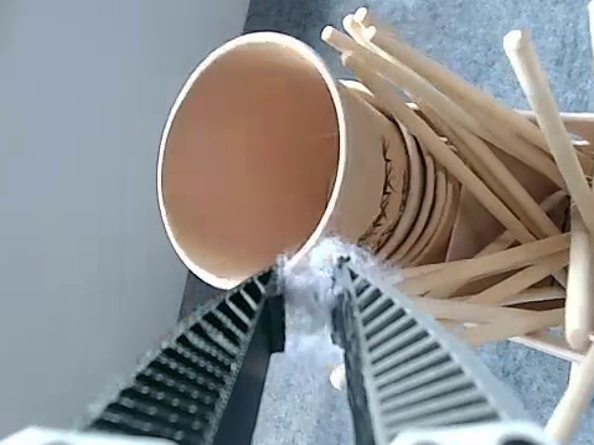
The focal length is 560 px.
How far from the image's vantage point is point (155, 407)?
0.299 feet

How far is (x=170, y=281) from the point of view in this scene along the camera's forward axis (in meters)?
0.509

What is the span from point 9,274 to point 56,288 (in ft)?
0.126

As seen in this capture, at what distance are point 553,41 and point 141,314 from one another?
1.250 feet

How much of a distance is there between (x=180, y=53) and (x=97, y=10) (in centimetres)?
8.0

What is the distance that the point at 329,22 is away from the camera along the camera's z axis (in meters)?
0.451

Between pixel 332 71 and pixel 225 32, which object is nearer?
pixel 332 71

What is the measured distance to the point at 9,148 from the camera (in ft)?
1.252

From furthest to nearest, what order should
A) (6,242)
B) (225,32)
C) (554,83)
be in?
(225,32) > (6,242) > (554,83)

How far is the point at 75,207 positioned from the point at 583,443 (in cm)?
36.5

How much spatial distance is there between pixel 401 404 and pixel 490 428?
0.014 m

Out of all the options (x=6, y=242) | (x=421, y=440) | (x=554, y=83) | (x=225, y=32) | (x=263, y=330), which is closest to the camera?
(x=421, y=440)

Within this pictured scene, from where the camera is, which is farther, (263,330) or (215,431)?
(263,330)

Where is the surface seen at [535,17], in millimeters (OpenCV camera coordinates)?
(149, -128, 344)

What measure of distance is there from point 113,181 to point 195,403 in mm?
383

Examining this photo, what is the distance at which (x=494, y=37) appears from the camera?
0.360 metres

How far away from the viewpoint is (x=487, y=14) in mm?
365

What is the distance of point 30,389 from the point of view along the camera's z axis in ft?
1.399

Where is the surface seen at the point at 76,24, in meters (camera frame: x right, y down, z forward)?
(-0.160, -0.143, 0.402)

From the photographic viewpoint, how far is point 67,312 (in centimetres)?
43.8

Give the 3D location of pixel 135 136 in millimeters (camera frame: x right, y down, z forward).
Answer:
(-131, -70, 456)

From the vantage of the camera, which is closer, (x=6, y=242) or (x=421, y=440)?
(x=421, y=440)

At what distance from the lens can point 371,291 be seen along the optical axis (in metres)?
0.120
